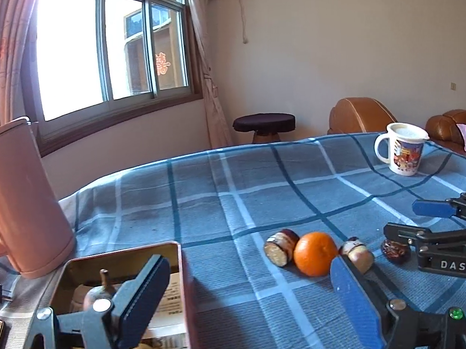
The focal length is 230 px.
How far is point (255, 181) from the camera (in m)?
0.41
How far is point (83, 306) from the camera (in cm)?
18.7
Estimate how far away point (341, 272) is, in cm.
10.6
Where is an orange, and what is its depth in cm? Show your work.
Position in the image: (314, 250)
Opposite edges: (304, 274), (325, 233)
Span in the image = sqrt((325 - 304)^2 + (274 - 233)^2) = 46 px
Physical span: about 4.7 cm
Depth = focal length * physical span / span in the image = 230 * 4.7 / 46 = 23.5 cm
